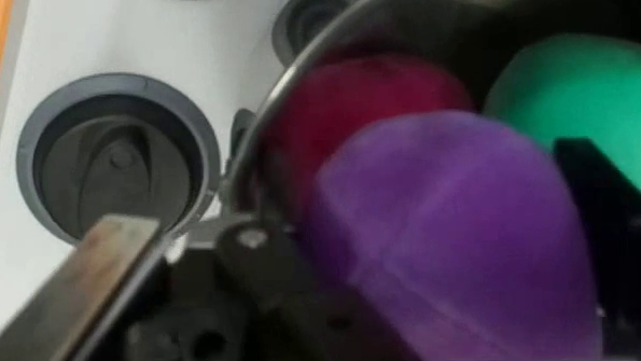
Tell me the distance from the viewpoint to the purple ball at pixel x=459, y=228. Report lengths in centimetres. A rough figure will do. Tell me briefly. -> Depth: 13 cm.
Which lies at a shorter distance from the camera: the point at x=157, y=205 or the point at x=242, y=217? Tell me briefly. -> The point at x=242, y=217, I think.
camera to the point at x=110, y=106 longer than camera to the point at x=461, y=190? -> Yes
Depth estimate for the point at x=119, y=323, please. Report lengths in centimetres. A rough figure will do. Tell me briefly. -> It's 11 cm away.
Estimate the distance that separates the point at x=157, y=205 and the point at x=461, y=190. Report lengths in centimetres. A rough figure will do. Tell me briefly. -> It comes to 12 cm.
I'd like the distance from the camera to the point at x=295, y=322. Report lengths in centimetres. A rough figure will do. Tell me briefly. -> The depth is 10 cm.
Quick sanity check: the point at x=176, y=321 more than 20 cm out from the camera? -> No
